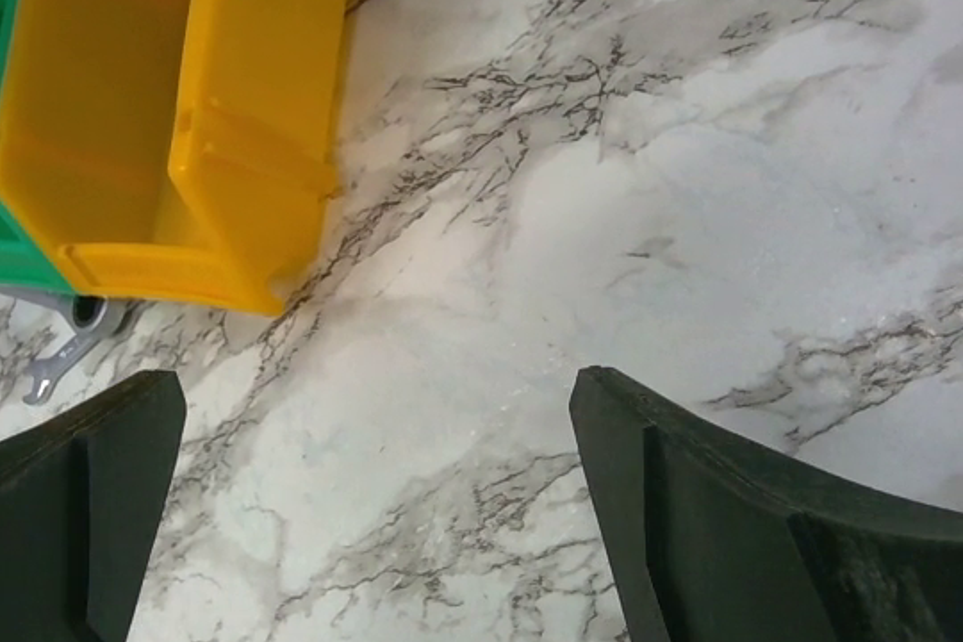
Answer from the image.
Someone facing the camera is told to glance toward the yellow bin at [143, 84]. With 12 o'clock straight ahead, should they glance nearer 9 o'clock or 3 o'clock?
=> 3 o'clock
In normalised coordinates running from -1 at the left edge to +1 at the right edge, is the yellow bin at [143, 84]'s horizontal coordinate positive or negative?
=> negative
